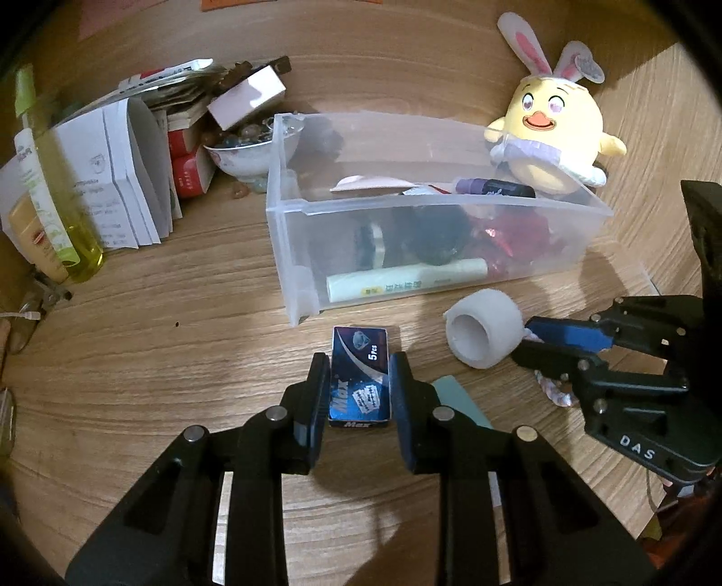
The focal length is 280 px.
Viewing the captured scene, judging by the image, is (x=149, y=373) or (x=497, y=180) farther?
(x=497, y=180)

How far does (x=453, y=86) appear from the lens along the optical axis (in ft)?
0.957

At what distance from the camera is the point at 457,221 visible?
0.127m

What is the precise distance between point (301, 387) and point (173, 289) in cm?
13.6

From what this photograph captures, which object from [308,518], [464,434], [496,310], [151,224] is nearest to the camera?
[464,434]

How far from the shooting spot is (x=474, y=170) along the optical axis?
281 mm

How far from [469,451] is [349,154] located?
0.251 metres

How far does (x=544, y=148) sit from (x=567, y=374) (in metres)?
0.266

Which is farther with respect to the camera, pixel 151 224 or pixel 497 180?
pixel 497 180

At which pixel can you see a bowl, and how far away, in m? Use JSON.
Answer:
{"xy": [244, 153], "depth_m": 0.212}

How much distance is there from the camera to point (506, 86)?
0.962 ft

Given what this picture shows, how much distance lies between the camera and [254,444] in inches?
2.49

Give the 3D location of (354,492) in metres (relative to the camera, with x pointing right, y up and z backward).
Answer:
(-0.003, -0.089, -0.099)

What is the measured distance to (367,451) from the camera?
0.113m

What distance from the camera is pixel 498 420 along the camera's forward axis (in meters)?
0.123

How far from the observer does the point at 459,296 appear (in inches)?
7.04

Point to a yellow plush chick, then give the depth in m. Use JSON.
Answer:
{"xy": [555, 135], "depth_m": 0.234}

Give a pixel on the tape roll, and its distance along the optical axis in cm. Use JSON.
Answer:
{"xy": [483, 334], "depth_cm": 12.6}

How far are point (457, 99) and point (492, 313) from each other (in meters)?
0.348

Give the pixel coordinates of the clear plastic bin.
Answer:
[289,253]

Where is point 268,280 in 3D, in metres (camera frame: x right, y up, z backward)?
(-0.061, 0.007, -0.177)
